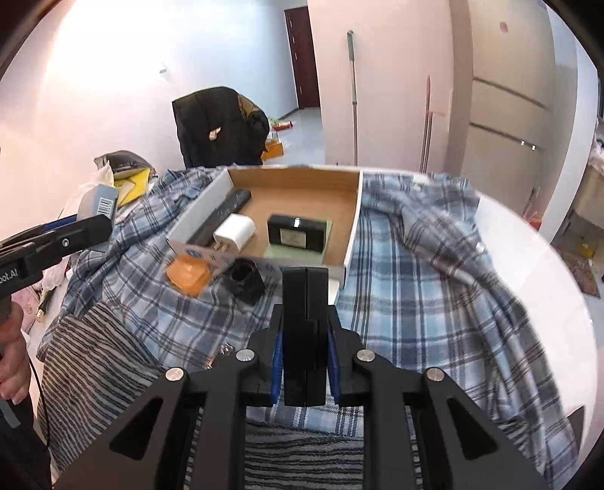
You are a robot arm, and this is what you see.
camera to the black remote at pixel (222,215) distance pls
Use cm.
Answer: 34.4 cm
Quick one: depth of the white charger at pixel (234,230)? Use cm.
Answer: 29.4 cm
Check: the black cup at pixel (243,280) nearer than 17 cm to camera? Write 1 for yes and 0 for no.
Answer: 0
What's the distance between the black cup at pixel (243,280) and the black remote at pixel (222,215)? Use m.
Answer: 0.164 m
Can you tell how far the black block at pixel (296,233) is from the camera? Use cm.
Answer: 26.8 cm
